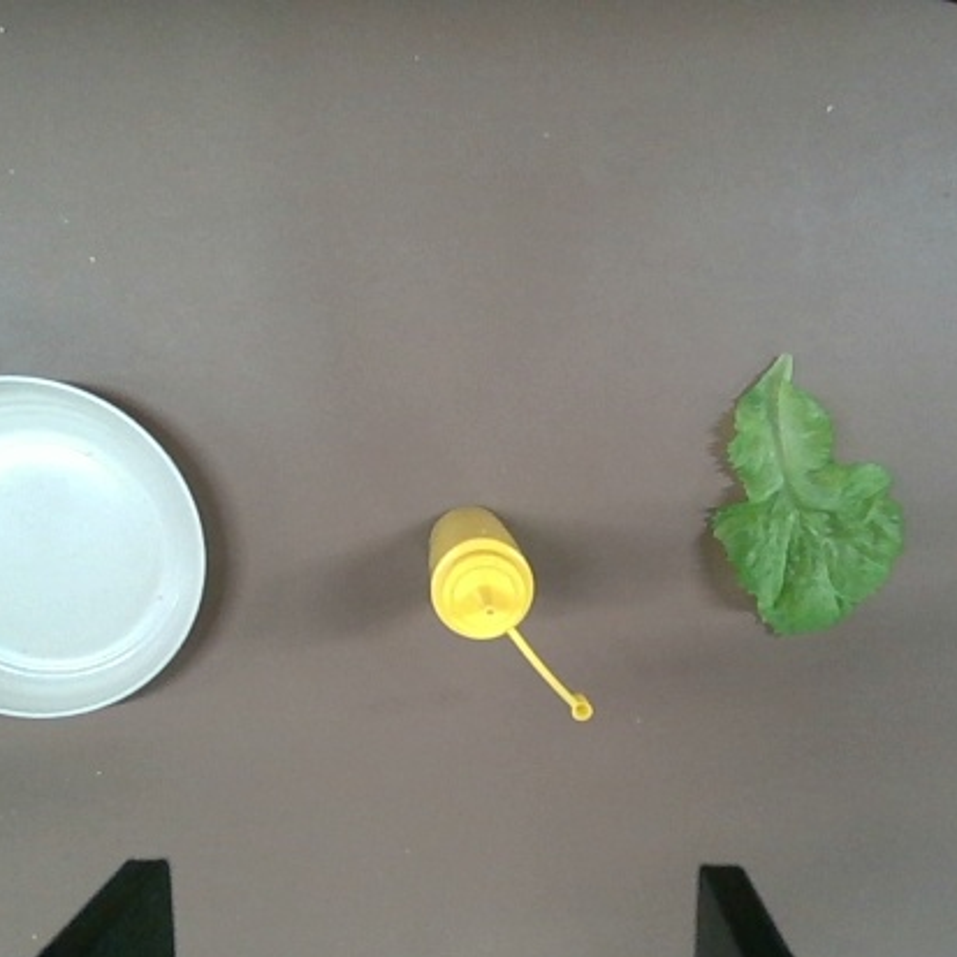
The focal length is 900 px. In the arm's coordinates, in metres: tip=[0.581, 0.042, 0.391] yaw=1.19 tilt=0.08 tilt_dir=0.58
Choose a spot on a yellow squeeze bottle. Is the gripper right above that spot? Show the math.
Yellow squeeze bottle: at (483, 585)
Going straight down, the gripper lands at: (436, 602)
Gap right in the image: about 0.021 m
Gap up in the image: about 0.009 m
Image right, in the arm's axes = (cos(yaw), sin(yaw)) = (cos(1.19), sin(1.19)) = (0.372, 0.928)
Image up, in the arm's axes = (-sin(yaw), cos(yaw)) = (-0.928, 0.372)
Move = gap right * image right + gap up * image up = 0.021 * (0.372, 0.928) + 0.009 * (-0.928, 0.372) = (-0.001, 0.023) m
Goal = tip + move = (0.581, 0.042) + (-0.001, 0.023) = (0.580, 0.065) m
Distance to move = sqrt((-0.001)^2 + 0.023^2) = 0.023 m
Lined up (within 0.02 m)? 0.023 >= 0.02, so no
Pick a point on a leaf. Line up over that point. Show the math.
Leaf: at (812, 543)
Going straight down, the gripper lands at: (436, 602)
Gap right in the image: about 0.233 m
Gap up in the image: about 0.003 m
Image right, in the arm's axes = (cos(yaw), sin(yaw)) = (cos(1.19), sin(1.19)) = (0.372, 0.928)
Image up, in the arm's axes = (-sin(yaw), cos(yaw)) = (-0.928, 0.372)
Move = gap right * image right + gap up * image up = 0.233 * (0.372, 0.928) + 0.003 * (-0.928, 0.372) = (0.084, 0.217) m
Goal = tip + move = (0.581, 0.042) + (0.084, 0.217) = (0.665, 0.259) m
Distance to move = sqrt(0.084^2 + 0.217^2) = 0.233 m
Lined up before moving (within 0.02 m)? 0.233 >= 0.02, so no
